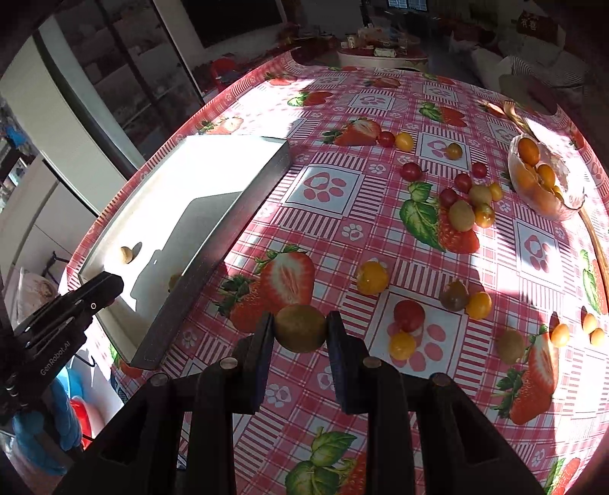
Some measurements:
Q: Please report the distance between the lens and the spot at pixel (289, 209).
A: Approximately 23.1 cm
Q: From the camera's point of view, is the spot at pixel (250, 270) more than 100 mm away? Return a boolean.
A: True
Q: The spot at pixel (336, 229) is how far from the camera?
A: Approximately 20.9 cm
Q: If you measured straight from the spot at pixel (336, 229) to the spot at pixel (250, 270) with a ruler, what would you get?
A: Approximately 8.6 cm
